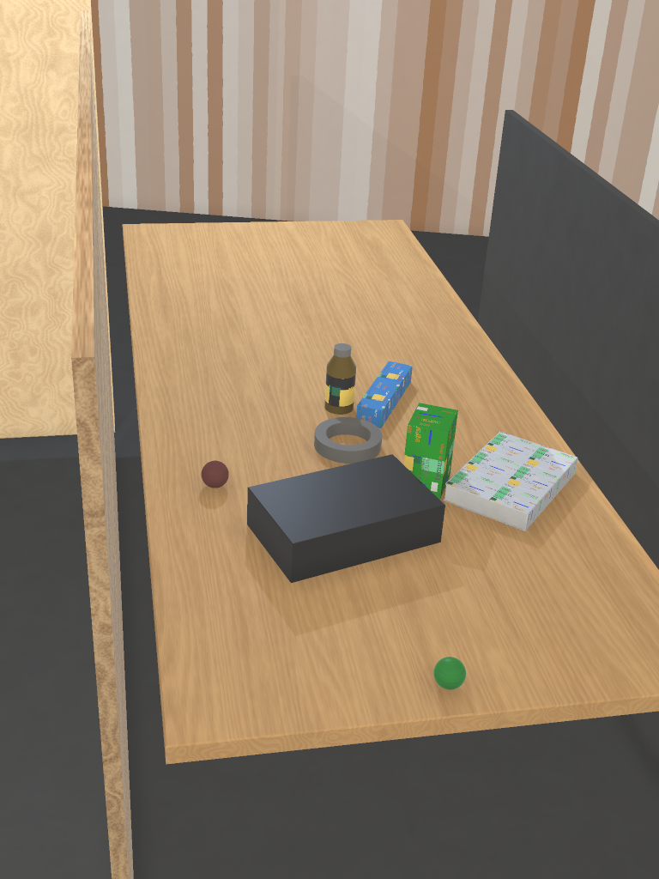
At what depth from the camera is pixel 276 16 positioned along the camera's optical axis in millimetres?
4398

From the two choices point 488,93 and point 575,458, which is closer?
point 575,458

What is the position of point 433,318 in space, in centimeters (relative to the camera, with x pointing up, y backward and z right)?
(25.8, -231.0, 22.1)

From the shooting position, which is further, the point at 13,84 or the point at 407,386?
the point at 13,84

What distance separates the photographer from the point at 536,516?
1670 millimetres

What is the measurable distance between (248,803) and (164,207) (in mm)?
3353

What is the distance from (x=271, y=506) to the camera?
1545 mm

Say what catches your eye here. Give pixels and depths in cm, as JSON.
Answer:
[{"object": "book", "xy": [510, 480], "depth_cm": 170.5}, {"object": "ball", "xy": [214, 474], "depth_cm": 167.4}]

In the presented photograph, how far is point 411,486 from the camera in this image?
1.61 metres

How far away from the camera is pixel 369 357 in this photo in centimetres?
212.9

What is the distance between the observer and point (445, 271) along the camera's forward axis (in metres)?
4.39

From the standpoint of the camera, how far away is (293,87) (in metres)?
4.53

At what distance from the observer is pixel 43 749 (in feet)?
6.92

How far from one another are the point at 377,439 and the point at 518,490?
26.0 cm

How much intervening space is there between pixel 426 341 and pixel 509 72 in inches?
103.25

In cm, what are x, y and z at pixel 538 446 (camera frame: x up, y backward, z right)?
(-1.2, -179.9, 34.6)

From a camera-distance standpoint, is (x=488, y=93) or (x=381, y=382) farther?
(x=488, y=93)

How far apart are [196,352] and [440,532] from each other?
734 millimetres
